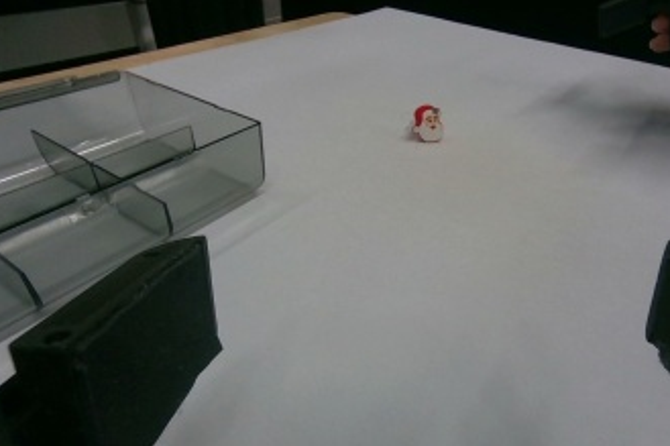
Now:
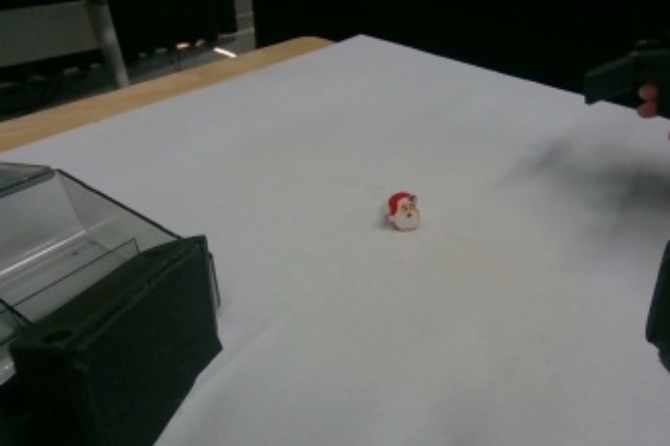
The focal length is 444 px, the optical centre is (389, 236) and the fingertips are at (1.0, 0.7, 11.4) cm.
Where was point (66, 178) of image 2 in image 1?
[133, 78]
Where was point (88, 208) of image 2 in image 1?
[150, 105]
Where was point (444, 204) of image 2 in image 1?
[467, 127]
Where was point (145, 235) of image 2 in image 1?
[203, 119]
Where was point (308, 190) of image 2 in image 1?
[340, 112]
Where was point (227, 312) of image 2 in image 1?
[269, 190]
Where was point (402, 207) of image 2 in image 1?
[427, 119]
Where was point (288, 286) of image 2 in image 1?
[323, 175]
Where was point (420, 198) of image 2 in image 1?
[443, 113]
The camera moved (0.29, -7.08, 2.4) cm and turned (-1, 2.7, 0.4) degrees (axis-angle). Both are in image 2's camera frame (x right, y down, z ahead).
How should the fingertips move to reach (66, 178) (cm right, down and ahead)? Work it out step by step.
Match in image 1: (133, 78)
Lens distortion: small
Corrected for the turn = (133, 78) rotated by (1, -2.7, -0.4) degrees = (101, 66)
Parallax in y = 66 − 178 = -112 px
Pixels from centre = 66 − 236 = -170 px
Depth = (focal length × move down − pixels from centre × move ahead) / parallax = (444 × (-7.08) − (-170) × 2.4) / (-112) = (-3143.52 − (-408)) / (-112) = -2735.52 / (-112) = 24.4 cm
Right of the camera ≈ -18.0 cm
Down from the camera ≈ -3.3 cm
Offset = (right, down, depth) − fingertips = (-18.0, -3.3, 24.4) − (1.0, 0.7, 11.4) = (-19.0, -4.0, 13.0) cm
If I closed now, would that point be between the fingertips? no
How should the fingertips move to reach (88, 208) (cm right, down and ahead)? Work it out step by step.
Match in image 1: (150, 105)
Lens distortion: small
Corrected for the turn = (150, 105) rotated by (1, -2.7, -0.4) degrees = (120, 95)
Parallax in y = 95 − 208 = -113 px
Pixels from centre = 95 − 236 = -141 px
Depth = (focal length × move down − pixels from centre × move ahead) / parallax = (444 × (-7.08) − (-141) × 2.4) / (-113) = (-3143.52 − (-338.4)) / (-113) = -2805.12 / (-113) = 24.8 cm
Right of the camera ≈ -17.0 cm
Down from the camera ≈ -1.6 cm
Offset = (right, down, depth) − fingertips = (-17.0, -1.6, 24.8) − (1.0, 0.7, 11.4) = (-18.0, -2.3, 13.4) cm
If I closed now, would that point be between the fingertips? no
